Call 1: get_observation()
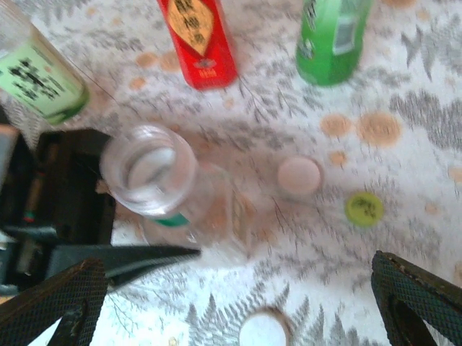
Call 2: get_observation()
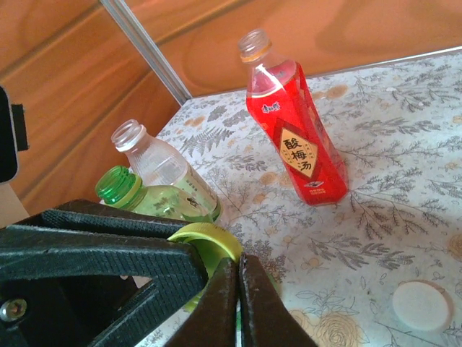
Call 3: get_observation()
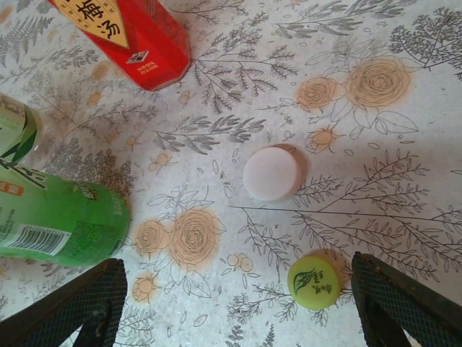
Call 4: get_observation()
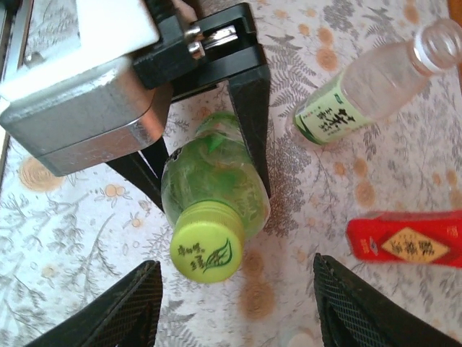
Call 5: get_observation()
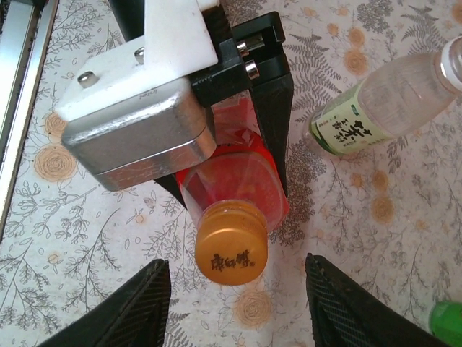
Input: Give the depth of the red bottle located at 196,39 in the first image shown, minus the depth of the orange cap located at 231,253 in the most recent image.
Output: 6.1 inches
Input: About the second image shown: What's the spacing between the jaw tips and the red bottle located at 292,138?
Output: ~8.3 inches
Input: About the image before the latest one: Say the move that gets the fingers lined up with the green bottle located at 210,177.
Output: 0.5 inches to the left / 0.4 inches up
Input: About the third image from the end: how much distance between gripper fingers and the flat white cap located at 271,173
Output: ~4.1 inches
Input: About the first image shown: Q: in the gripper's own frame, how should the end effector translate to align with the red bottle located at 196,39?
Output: 1.4 inches to the left / 2.6 inches up
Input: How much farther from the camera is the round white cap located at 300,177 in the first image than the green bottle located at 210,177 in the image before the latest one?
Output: 5.0 inches
